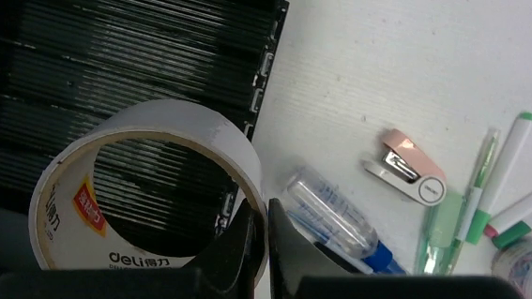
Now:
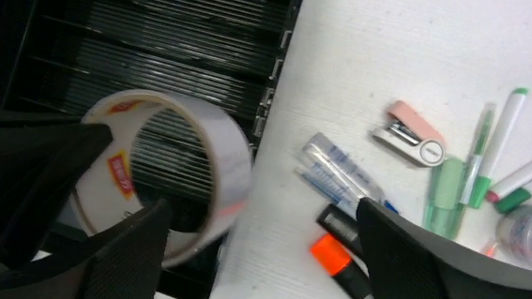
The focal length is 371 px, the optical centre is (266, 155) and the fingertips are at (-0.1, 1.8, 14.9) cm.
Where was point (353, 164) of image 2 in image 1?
[343, 201]
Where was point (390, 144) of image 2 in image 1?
[385, 181]
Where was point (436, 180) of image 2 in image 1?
[433, 216]
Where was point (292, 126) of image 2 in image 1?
[272, 155]
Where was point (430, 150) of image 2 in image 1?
[429, 188]
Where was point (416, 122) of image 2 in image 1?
[414, 156]
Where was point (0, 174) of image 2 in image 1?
out of view
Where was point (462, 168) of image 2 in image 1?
[461, 202]
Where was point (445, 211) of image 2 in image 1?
[441, 249]
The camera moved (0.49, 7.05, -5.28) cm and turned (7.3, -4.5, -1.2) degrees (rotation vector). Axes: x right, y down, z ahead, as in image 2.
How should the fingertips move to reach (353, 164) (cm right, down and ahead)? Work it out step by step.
Same point in image 1: (343, 201)
Lens distortion: small
Corrected for the turn = (343, 201) rotated by (-7.3, 4.5, 1.2) degrees = (375, 254)
Parallax in y = 254 - 164 = 90 px
Pixels from centre = 254 - 155 = 99 px
Depth = (focal length × move down - pixels from centre × move ahead) / parallax = (371 × 7.05 - 99 × (-5.28)) / 90 = (2615.55 - (-522.72)) / 90 = 3138.27 / 90 = 34.9 cm
Right of the camera = (x - centre x) × depth / focal length = (353 - 266) × 34.9 / 371 = 8.2 cm
Down from the camera = (y - centre y) × depth / focal length = (164 - 155) × 34.9 / 371 = 0.8 cm
From the fingertips = (right, down, depth) - fingertips = (8.2, 0.8, 34.9) - (-0.1, 1.8, 14.9) = (8.3, -1.0, 20.0) cm
Between the fingers? no
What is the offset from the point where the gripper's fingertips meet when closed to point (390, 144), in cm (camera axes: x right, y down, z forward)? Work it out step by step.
Same point in image 1: (385, 181)
Lens distortion: small
Corrected for the turn = (385, 181) rotated by (-7.3, 4.5, 1.2) degrees = (419, 234)
Parallax in y = 234 - 144 = 90 px
Pixels from centre = 234 - 155 = 79 px
Depth = (focal length × move down - pixels from centre × move ahead) / parallax = (371 × 7.05 - 79 × (-5.28)) / 90 = (2615.55 - (-417.12)) / 90 = 3032.67 / 90 = 33.7 cm
Right of the camera = (x - centre x) × depth / focal length = (390 - 266) × 33.7 / 371 = 11.3 cm
Down from the camera = (y - centre y) × depth / focal length = (144 - 155) × 33.7 / 371 = -1.0 cm
From the fingertips = (right, down, depth) - fingertips = (11.3, -1.0, 33.7) - (-0.1, 1.8, 14.9) = (11.4, -2.8, 18.8) cm
Between the fingers? no
